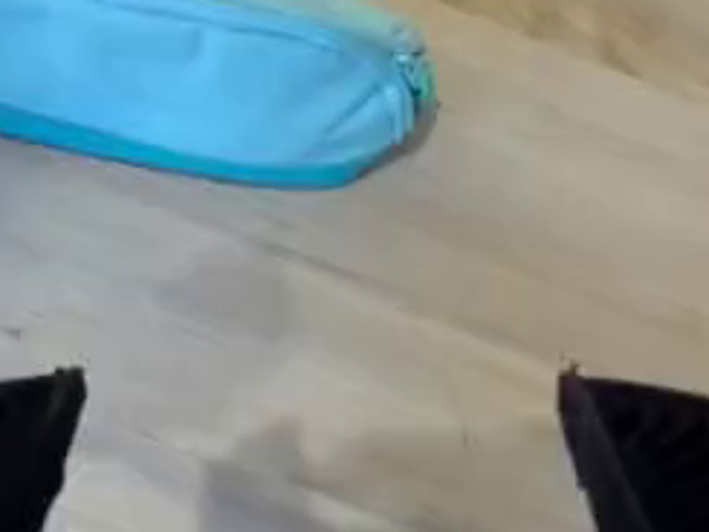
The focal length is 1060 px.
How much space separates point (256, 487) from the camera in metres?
0.457

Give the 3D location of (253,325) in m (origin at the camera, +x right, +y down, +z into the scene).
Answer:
(-0.045, 0.026, 0.467)

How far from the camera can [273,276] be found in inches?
18.53

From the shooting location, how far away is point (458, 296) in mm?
473

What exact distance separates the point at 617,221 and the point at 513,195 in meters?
0.048

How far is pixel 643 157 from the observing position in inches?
19.15

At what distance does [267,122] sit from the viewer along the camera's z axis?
0.428 meters

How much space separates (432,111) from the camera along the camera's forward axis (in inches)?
19.07

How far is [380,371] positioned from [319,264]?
0.055 meters

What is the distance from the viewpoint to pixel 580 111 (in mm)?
488

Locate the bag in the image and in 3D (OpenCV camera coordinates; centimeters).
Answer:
(131, 53), at (-8.6, -8.2, 40.6)

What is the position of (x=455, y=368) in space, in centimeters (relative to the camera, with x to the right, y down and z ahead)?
(4.4, 4.6, 46.9)

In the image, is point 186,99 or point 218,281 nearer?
point 186,99

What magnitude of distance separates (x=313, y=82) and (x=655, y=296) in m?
0.183

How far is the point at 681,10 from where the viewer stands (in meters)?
0.497

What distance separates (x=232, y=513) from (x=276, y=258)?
0.114m

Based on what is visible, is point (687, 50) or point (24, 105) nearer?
point (24, 105)

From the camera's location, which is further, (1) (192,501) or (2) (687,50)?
(2) (687,50)
